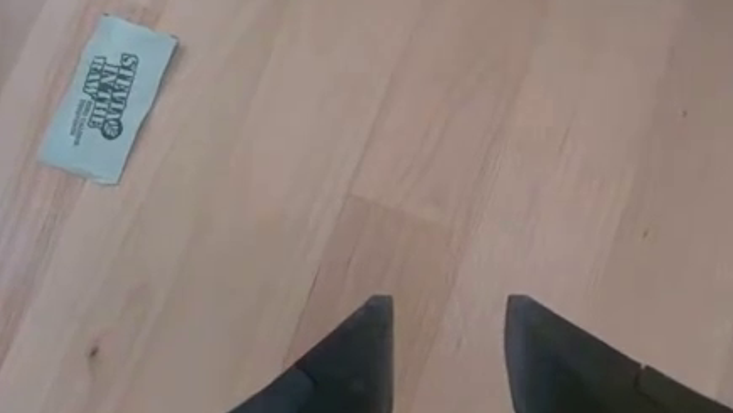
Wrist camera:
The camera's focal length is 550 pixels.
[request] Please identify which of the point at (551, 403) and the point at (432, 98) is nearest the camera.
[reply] the point at (551, 403)
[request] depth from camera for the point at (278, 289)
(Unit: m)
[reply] 0.196 metres
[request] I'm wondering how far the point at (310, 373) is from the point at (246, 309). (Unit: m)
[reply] 0.129 metres
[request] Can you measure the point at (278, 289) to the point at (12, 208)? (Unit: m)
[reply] 0.107 metres
